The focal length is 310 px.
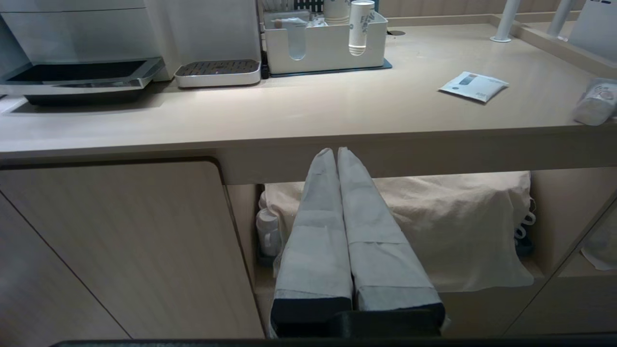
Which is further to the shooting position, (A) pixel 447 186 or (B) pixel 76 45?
(A) pixel 447 186

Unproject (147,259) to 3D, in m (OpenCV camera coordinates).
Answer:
(-0.367, 0.186, 0.717)

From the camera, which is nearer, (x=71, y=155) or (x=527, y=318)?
(x=71, y=155)

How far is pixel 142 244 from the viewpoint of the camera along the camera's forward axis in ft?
2.242

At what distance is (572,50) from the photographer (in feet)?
2.478

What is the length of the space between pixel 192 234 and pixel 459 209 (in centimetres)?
66.7

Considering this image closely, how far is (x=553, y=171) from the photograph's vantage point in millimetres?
807

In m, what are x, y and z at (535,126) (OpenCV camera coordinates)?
(0.390, -0.089, 0.534)

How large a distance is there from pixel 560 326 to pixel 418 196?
747 mm

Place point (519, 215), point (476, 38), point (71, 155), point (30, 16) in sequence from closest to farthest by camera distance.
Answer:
point (71, 155), point (30, 16), point (519, 215), point (476, 38)

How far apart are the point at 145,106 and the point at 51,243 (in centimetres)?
37.2

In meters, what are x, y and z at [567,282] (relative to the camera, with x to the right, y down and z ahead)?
(0.735, 0.296, 0.885)

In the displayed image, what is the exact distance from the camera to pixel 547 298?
936 millimetres

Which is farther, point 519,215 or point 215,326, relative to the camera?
point 215,326

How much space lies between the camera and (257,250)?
887 millimetres

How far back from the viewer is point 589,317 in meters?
1.026

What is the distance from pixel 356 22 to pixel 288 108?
0.898 ft

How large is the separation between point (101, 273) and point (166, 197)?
0.337 metres

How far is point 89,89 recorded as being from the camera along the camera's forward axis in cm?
60.0

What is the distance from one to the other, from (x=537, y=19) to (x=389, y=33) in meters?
0.517

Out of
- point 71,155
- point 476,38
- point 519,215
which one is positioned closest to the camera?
point 71,155

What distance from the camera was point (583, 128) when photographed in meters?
0.538

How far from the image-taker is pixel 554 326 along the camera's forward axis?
106.2cm
